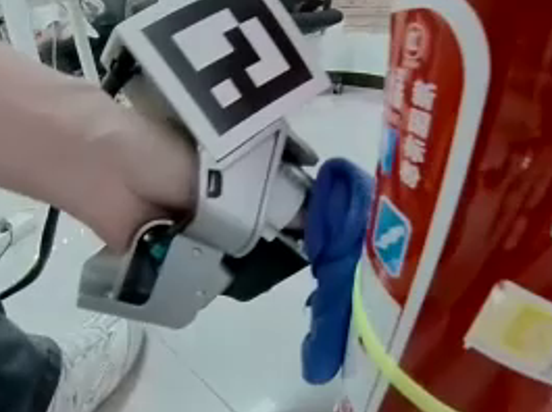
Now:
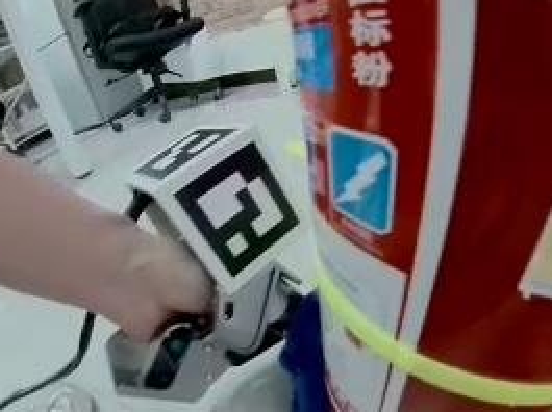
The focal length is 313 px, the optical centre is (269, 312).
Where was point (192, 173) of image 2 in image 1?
moved
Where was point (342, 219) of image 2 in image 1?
[375, 257]
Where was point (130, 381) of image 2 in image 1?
moved
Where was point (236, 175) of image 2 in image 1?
moved
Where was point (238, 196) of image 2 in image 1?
moved
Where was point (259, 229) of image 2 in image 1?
moved
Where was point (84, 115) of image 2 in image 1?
hidden
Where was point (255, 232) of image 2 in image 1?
moved
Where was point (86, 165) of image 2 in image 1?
hidden
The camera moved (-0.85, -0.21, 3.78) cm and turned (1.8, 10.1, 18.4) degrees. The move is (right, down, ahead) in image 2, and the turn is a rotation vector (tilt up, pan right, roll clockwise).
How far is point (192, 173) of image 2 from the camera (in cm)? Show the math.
Same point in image 1: it moved, so can't triangulate
Depth by eye ≈ 13.7 cm
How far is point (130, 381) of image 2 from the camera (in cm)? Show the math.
Same point in image 1: it moved, so can't triangulate
Depth by eye ≈ 18.7 cm
